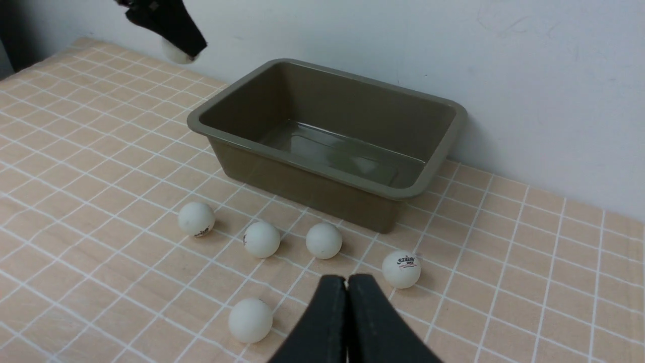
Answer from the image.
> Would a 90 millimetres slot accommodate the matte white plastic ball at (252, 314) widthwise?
Yes.
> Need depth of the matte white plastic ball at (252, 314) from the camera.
About 411 millimetres.
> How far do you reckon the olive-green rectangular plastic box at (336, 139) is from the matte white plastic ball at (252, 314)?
About 350 millimetres.
